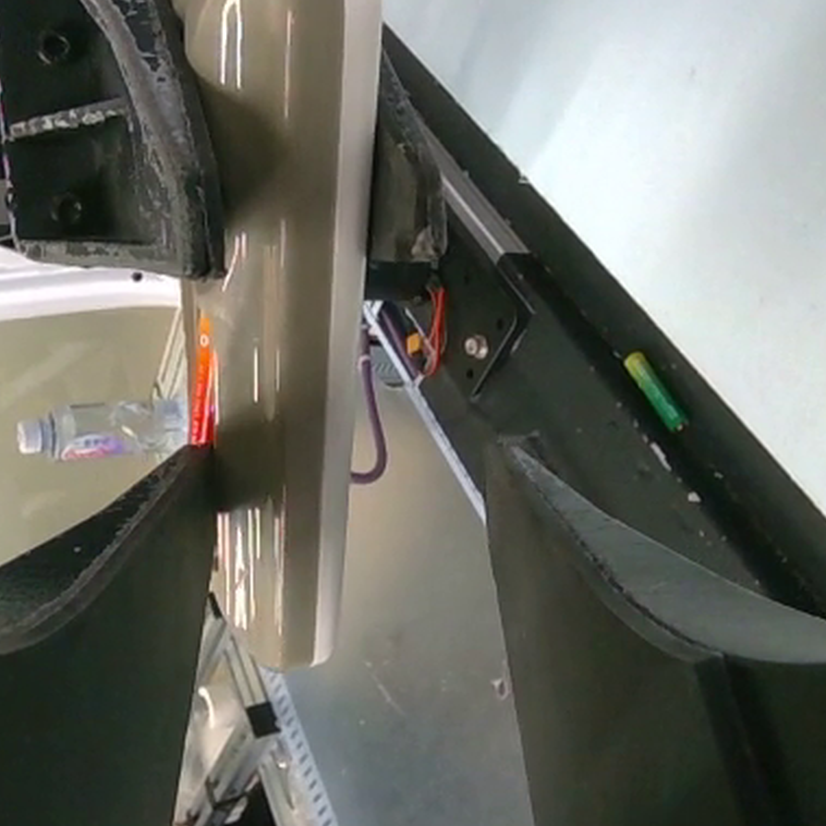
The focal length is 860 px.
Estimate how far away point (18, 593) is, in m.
0.082
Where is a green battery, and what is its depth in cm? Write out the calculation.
Position in the image: (637, 362)
Endpoints: (631, 355), (680, 427)
Span in pixels = sqrt((680 - 631)^2 + (427 - 355)^2) = 87 px
True span ≈ 4.2 cm
Distance = focal length * true span / span in pixels = 860 * 4.2 / 87 = 41.5 cm
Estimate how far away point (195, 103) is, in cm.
10.8
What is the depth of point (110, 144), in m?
0.154
